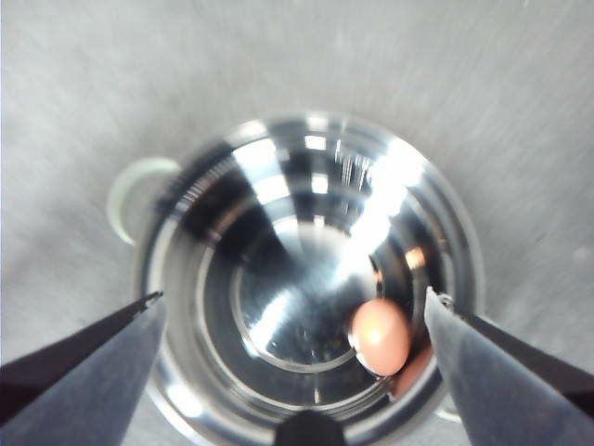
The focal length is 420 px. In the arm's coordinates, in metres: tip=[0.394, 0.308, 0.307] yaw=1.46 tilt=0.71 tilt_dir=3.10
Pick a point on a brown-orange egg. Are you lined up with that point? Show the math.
Brown-orange egg: at (380, 337)
Going straight down, the gripper lands at: (315, 344)
Gap right in the picture ≈ 0.049 m
Gap up in the picture ≈ 0.003 m
Picture right, in the arm's axes = (cos(yaw), sin(yaw)) = (cos(1.46), sin(1.46)) = (0.111, 0.994)
Picture up, in the arm's axes = (-sin(yaw), cos(yaw)) = (-0.994, 0.111)
Move = gap right × picture right + gap up × picture up = 0.049 × (0.111, 0.994) + 0.003 × (-0.994, 0.111) = (0.002, 0.049) m
New position = tip + move = (0.394, 0.308) + (0.002, 0.049) = (0.396, 0.357) m
Length of the move = √(0.002² + 0.049²) = 0.049 m
Lined up (within 0.02 m)? 0.049 ≥ 0.02, so no
